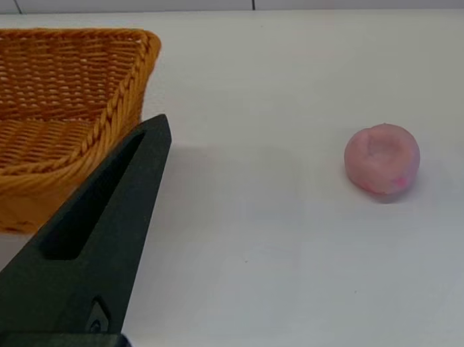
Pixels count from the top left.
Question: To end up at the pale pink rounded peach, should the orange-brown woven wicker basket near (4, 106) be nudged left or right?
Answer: right

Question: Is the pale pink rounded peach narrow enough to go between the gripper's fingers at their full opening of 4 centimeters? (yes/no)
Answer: no

